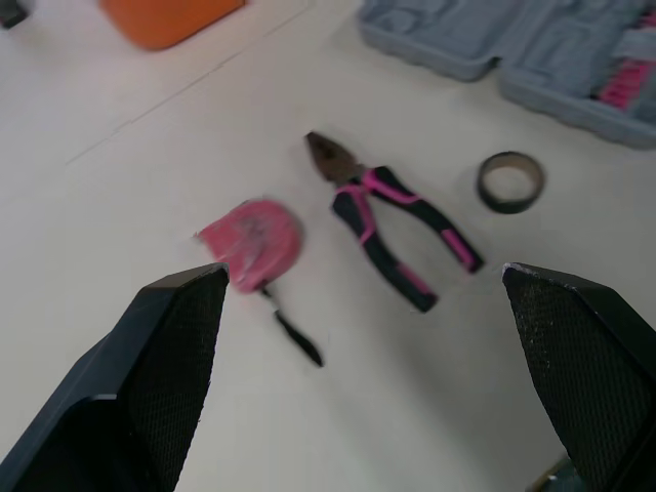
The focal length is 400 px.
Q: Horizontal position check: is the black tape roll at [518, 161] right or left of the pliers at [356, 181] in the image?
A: Right.
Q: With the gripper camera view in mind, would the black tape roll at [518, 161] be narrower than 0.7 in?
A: No.
